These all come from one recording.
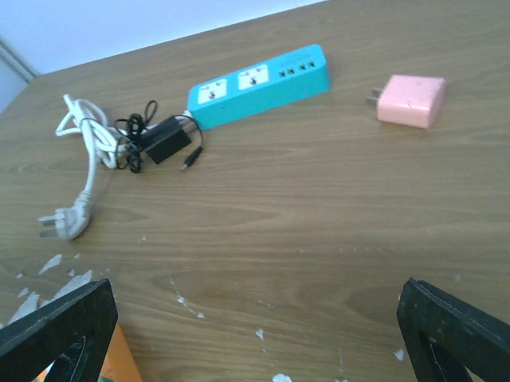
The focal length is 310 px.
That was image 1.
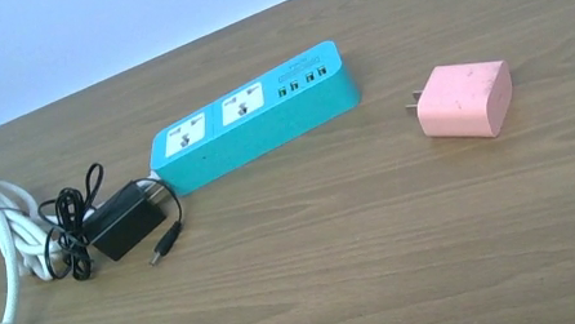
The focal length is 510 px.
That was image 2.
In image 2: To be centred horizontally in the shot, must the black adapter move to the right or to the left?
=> right
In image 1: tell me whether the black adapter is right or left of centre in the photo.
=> left
